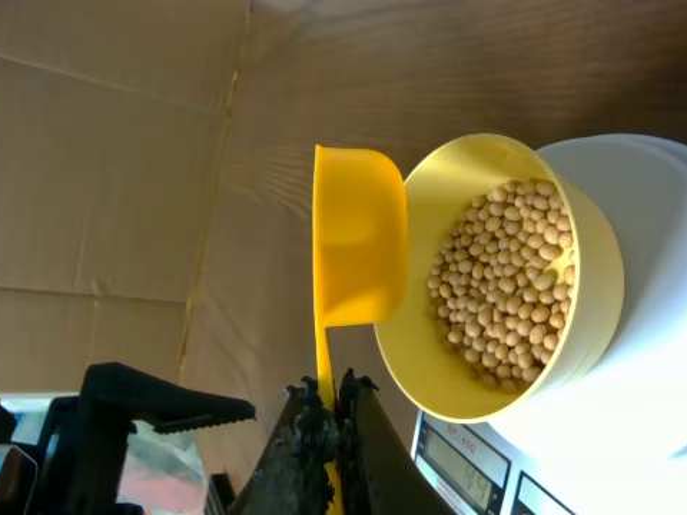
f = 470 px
Looking through the camera, pixel (150, 152) is about 829 mm away.
Looking at pixel (505, 102) and pixel (128, 106), what sits nearer the lens is pixel (505, 102).
Relative to the camera, pixel (570, 369) sits at a depth of 166 mm.
The 3D distance between pixel (590, 283) and pixel (150, 152) comes to 827 mm.
Of pixel (590, 283) and pixel (262, 203), the more remote from the camera is pixel (262, 203).
The distance from the camera to pixel (245, 471) is 580 mm.
